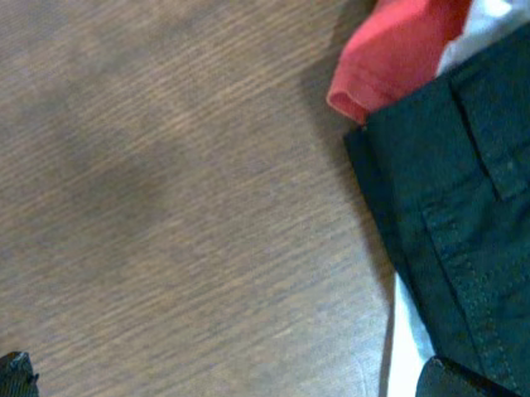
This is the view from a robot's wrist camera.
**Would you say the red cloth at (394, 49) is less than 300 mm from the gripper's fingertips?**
yep

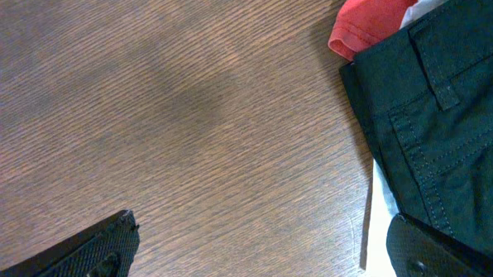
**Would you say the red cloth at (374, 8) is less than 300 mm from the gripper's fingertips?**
yep

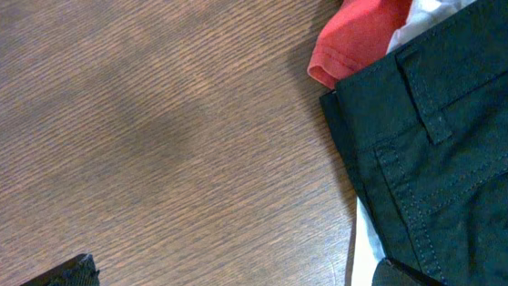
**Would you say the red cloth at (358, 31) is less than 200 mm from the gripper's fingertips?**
yep

